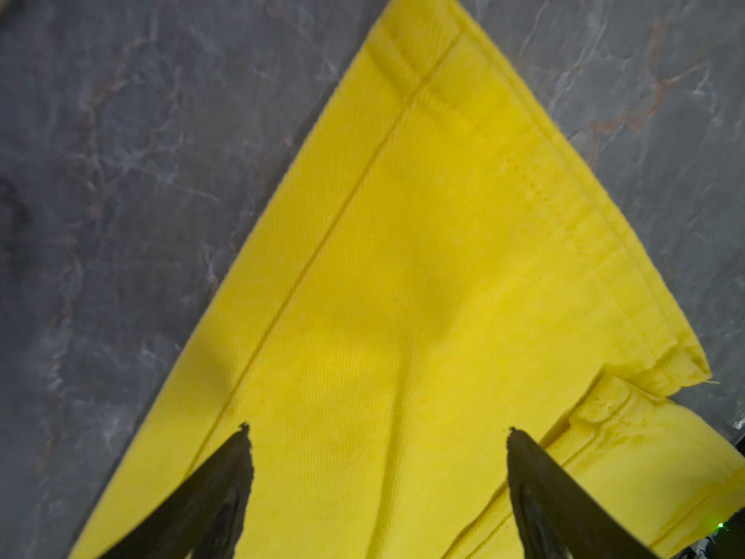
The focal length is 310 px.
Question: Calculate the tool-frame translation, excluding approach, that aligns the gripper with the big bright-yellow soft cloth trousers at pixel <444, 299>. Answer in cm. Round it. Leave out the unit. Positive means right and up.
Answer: (2, 3)

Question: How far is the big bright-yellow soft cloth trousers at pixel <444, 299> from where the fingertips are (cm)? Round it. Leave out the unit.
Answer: 5

